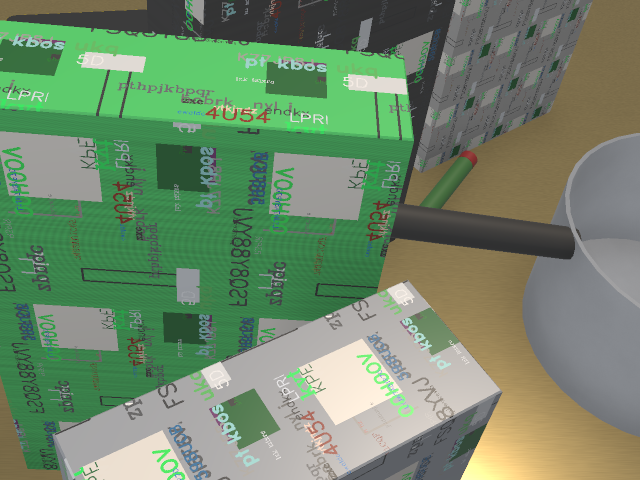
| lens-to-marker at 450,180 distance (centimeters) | 73.4 |
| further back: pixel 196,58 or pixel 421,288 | pixel 421,288 |
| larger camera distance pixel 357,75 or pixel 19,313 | pixel 19,313 |
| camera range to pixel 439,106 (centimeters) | 70.5 |
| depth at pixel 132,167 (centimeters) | 35.1 |
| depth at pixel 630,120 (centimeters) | 84.4 |
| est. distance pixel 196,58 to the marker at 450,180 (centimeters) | 40.8 |
